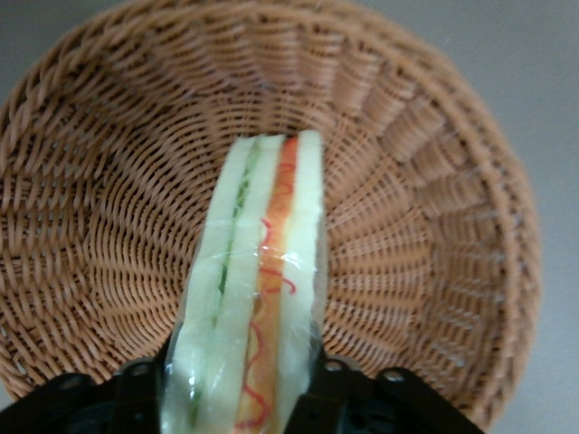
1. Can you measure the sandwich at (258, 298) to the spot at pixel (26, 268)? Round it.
Approximately 16 centimeters.
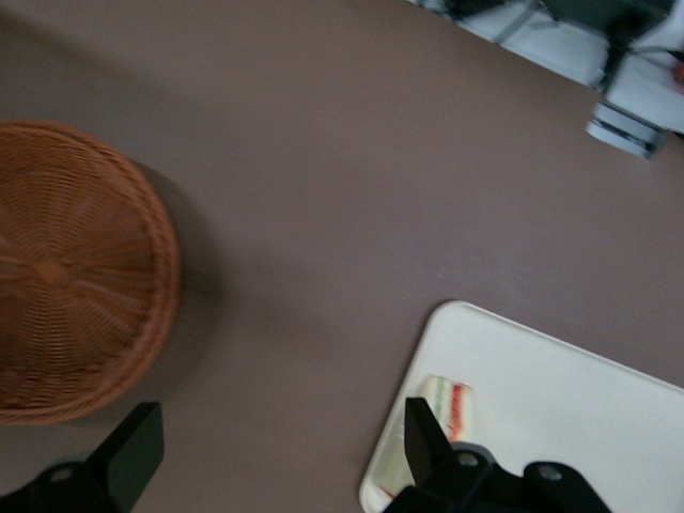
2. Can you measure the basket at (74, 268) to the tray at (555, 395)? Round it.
Approximately 54 centimeters.
